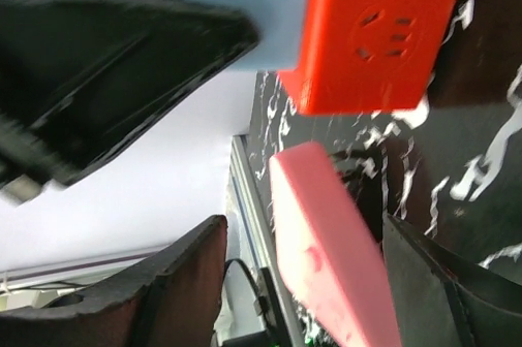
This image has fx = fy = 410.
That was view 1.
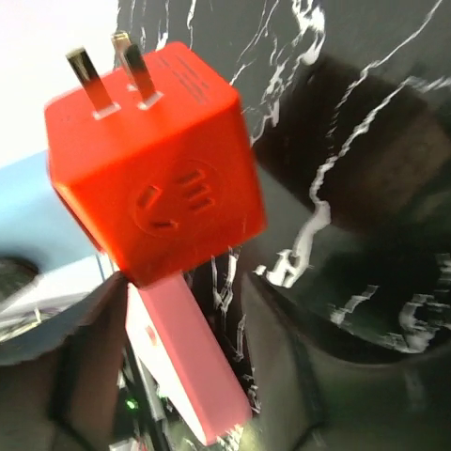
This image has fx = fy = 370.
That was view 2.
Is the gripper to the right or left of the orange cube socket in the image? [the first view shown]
Left.
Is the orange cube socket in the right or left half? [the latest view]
Left.
